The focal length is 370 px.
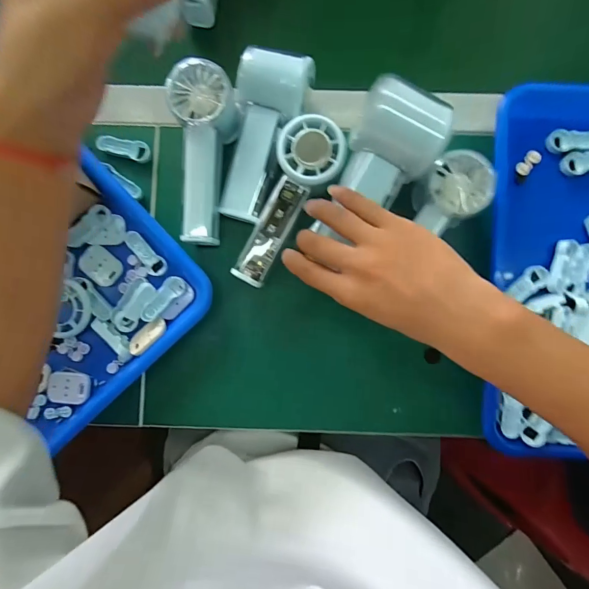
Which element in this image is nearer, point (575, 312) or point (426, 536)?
point (426, 536)

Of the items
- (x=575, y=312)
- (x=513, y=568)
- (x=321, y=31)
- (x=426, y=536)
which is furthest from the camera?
(x=513, y=568)

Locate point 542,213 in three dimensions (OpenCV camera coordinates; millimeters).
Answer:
(232, -76, 348)

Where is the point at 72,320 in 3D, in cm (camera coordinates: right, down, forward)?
(-21.1, 2.4, 35.3)

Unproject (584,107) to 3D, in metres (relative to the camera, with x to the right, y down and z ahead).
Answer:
(0.263, -0.169, 0.337)

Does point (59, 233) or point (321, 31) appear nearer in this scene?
point (59, 233)

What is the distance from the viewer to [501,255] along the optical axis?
1.092 feet

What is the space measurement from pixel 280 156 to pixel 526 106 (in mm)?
224

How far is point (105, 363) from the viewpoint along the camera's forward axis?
0.358m

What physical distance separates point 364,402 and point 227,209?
0.837 ft

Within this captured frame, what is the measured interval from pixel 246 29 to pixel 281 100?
0.148 metres

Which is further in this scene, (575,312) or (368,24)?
(368,24)

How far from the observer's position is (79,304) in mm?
354

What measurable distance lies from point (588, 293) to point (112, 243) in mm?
454

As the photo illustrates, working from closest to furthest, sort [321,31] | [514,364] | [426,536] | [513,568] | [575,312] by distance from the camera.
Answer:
[514,364], [426,536], [575,312], [321,31], [513,568]

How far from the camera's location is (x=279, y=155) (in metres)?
0.317

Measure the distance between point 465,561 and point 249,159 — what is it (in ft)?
1.166

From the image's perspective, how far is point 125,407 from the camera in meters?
0.353

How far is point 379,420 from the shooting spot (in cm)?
41.6

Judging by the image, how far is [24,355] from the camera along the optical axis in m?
0.255

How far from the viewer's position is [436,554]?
265 mm

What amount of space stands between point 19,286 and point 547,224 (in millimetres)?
430

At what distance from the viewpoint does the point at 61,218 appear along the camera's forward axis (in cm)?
23.3
